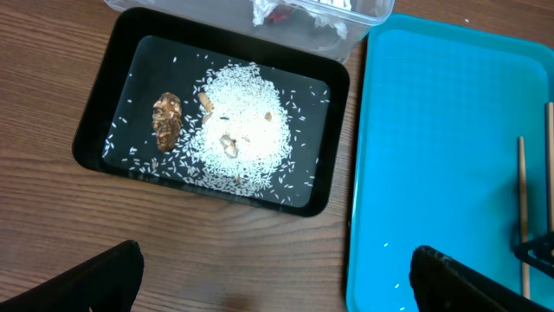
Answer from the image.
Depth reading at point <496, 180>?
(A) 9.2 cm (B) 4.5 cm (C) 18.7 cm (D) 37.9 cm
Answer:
(D) 37.9 cm
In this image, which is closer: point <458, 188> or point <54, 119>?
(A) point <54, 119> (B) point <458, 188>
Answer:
(A) point <54, 119>
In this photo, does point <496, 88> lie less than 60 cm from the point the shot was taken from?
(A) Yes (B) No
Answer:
(A) Yes
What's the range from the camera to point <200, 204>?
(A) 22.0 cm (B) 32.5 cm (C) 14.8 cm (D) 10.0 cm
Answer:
(B) 32.5 cm
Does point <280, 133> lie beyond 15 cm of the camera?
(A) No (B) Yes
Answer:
(B) Yes
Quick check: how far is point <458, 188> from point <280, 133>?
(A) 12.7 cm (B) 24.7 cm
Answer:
(B) 24.7 cm
